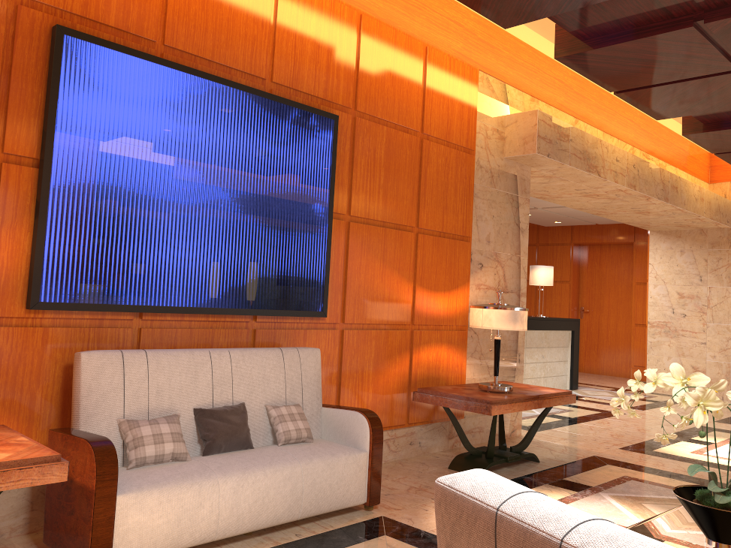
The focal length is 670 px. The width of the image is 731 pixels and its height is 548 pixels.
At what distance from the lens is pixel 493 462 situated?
16.8 ft

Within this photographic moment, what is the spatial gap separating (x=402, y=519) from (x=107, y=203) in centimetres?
246

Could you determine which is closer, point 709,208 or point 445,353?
point 445,353

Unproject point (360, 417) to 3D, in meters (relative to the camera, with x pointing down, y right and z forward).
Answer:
(0.88, -0.03, 4.11)

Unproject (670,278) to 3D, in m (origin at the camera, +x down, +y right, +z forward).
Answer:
(0.08, 5.14, 11.31)

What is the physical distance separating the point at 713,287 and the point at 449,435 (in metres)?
7.03

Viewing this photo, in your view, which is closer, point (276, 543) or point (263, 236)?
point (276, 543)

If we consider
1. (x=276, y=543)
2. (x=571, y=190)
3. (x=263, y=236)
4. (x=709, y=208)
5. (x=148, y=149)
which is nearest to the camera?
(x=276, y=543)

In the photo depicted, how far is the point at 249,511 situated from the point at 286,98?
8.45ft

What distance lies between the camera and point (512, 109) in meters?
6.63

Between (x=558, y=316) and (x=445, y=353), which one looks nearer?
(x=445, y=353)

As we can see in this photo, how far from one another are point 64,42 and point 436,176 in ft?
10.4

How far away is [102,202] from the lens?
139 inches

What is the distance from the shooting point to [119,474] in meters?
3.15

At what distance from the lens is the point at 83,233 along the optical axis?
3.45 meters

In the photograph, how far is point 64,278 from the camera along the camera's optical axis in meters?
3.39

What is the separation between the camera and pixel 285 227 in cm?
442

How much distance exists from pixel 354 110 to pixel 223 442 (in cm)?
263

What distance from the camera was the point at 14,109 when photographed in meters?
3.24

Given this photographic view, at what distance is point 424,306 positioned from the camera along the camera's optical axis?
5.58 meters

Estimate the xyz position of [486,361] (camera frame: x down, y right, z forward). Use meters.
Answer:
(0.82, 1.14, 6.33)

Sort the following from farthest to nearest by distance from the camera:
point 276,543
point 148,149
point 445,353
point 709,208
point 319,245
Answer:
point 709,208
point 445,353
point 319,245
point 148,149
point 276,543

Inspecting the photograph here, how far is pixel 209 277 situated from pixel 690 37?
12.4ft
